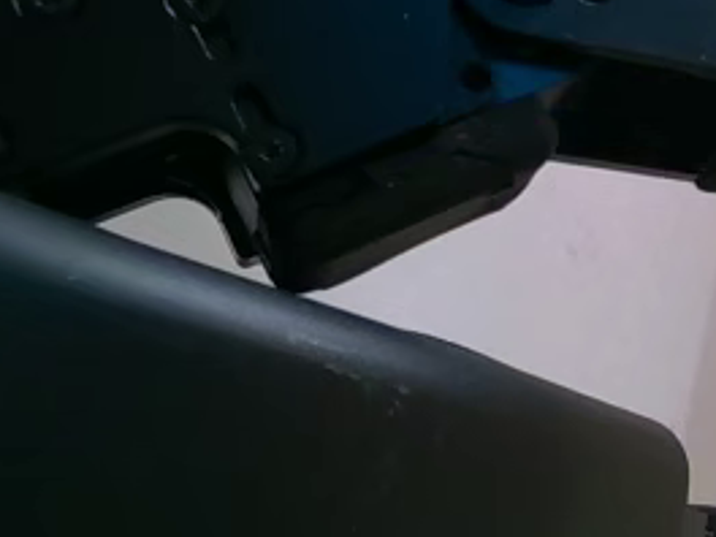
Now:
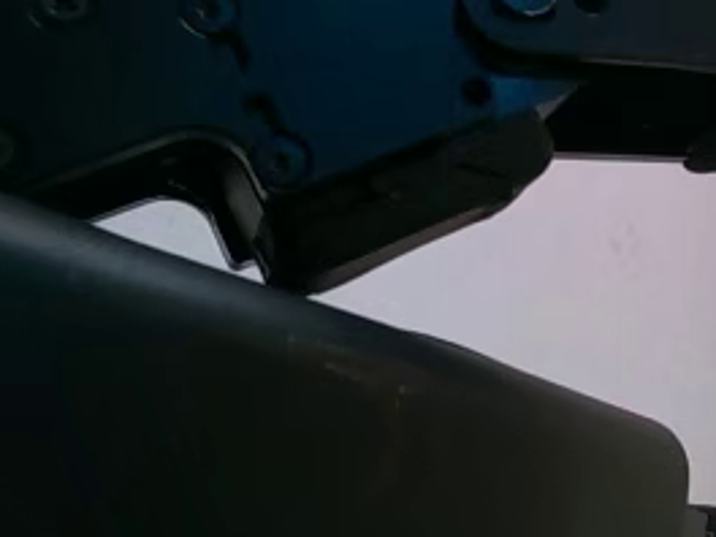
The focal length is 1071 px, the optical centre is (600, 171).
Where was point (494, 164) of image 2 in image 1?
on the gripper
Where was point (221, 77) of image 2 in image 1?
on the gripper
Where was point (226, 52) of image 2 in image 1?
on the gripper
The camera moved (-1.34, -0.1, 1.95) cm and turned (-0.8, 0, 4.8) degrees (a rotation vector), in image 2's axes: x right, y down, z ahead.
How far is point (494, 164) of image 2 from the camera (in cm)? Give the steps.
Match in image 1: it moves with the camera, so can't triangulate
Depth by eye ≈ 8.7 cm
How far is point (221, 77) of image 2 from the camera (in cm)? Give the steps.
Match in image 1: it moves with the camera, so can't triangulate
Depth by eye ≈ 7.8 cm
